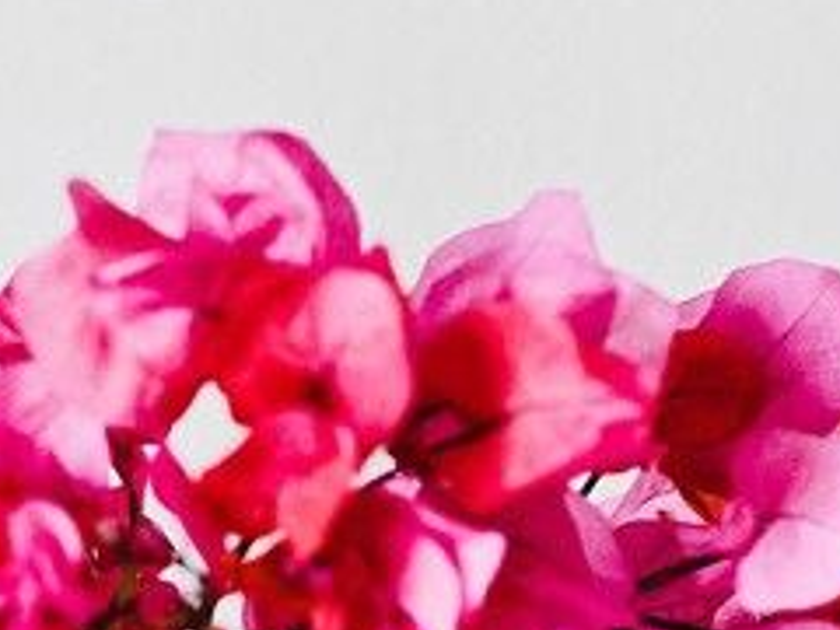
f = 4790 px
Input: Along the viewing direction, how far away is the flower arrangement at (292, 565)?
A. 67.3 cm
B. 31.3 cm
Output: A
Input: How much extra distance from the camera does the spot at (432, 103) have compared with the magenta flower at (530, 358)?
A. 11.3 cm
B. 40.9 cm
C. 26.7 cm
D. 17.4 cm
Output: C
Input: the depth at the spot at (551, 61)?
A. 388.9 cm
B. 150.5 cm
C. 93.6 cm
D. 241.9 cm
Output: C
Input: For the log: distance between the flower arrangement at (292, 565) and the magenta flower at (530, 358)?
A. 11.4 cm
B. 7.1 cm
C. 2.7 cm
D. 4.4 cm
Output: D
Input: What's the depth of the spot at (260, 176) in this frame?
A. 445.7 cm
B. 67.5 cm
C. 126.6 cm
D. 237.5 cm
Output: B
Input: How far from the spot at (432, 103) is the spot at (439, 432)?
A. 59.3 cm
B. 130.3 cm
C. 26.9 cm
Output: C
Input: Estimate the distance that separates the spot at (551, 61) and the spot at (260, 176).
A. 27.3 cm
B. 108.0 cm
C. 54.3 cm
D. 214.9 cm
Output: A
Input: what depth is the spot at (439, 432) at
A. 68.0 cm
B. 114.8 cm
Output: A
